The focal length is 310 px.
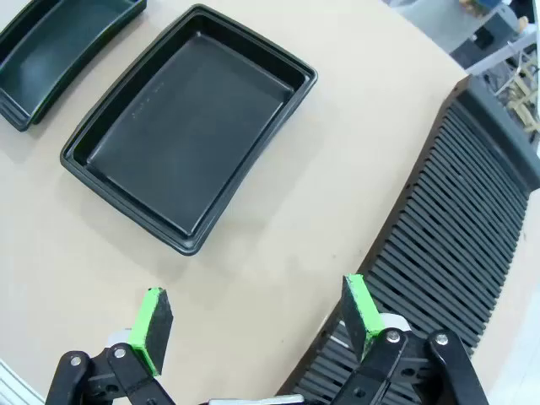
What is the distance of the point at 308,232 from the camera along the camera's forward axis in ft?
0.854

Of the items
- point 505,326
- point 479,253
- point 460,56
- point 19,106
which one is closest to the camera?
point 19,106

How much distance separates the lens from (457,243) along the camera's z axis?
27.2 centimetres

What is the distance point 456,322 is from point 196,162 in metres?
0.296

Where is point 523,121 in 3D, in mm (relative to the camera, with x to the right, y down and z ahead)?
(1670, -585, 1471)

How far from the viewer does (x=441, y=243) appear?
265mm

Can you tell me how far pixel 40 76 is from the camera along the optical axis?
22.4 cm

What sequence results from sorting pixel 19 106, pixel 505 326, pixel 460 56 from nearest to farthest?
pixel 19 106 → pixel 505 326 → pixel 460 56

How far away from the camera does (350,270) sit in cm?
26.4

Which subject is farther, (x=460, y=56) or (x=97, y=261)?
(x=460, y=56)

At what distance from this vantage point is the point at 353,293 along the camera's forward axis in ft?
0.395

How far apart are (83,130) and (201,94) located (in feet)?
0.350

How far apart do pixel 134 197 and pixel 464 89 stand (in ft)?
1.155

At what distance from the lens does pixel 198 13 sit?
0.778 ft

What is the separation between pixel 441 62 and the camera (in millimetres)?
326

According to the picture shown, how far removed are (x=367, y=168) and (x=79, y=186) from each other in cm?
26.2

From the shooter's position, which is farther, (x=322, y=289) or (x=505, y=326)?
(x=505, y=326)

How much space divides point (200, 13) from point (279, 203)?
0.633 feet

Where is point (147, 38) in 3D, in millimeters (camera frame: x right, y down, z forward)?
(-124, -169, 253)

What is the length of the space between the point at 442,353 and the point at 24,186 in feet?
1.046

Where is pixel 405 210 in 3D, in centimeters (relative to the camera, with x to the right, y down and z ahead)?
(12.2, 0.1, 26.1)

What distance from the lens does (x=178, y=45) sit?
0.814 feet

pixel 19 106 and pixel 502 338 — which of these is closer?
pixel 19 106
